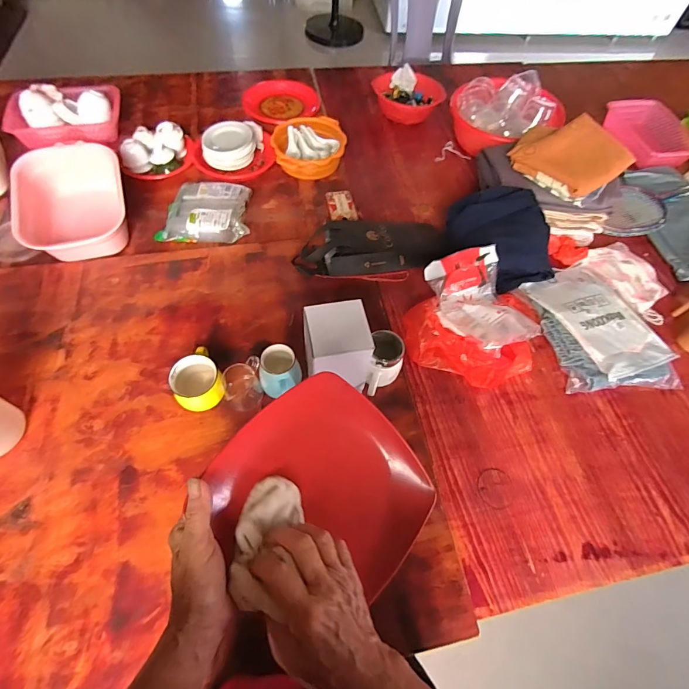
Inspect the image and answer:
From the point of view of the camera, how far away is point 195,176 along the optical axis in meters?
1.145

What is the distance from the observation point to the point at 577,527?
71.1cm

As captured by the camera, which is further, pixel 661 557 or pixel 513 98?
pixel 513 98

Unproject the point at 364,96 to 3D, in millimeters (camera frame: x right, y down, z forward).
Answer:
(75, -919, 1411)

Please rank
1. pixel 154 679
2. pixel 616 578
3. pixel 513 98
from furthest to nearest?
pixel 513 98, pixel 616 578, pixel 154 679

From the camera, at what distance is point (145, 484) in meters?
0.702

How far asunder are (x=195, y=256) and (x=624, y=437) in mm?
1077

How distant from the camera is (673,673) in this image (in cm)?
122.0

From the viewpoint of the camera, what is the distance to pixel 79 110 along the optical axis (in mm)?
1175

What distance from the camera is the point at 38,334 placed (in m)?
0.852

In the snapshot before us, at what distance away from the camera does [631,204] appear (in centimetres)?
112.9

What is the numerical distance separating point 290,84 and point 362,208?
664 mm

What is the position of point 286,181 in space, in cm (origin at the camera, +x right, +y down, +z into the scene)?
(-17.6, -49.0, 114.5)

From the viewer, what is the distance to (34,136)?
1182 millimetres

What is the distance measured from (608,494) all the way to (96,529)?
0.953m

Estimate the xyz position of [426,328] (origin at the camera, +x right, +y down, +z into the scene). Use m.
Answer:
(0.180, -0.035, 0.830)

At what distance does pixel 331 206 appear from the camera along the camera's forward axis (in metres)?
1.093

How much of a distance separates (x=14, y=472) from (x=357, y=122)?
134.5cm

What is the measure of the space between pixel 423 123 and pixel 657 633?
189.0 cm

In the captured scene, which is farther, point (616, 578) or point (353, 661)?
point (616, 578)

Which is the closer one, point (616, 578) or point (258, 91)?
point (616, 578)

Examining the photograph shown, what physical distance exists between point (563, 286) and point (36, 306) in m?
1.262

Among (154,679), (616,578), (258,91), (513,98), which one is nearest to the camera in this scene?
(154,679)
